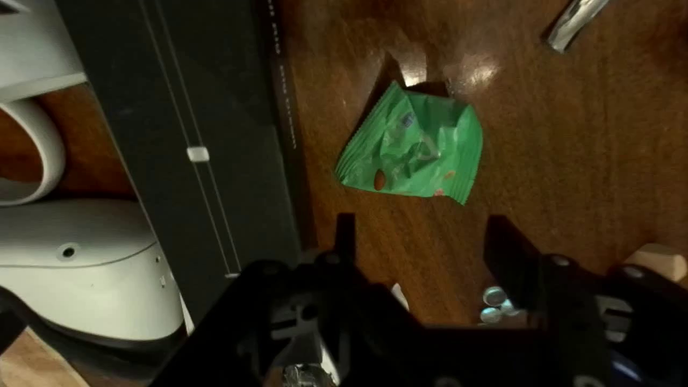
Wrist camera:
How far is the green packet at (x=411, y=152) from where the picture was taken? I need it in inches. Maybe 9.4 in.
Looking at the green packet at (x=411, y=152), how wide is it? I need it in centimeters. Just about 8.0 cm.
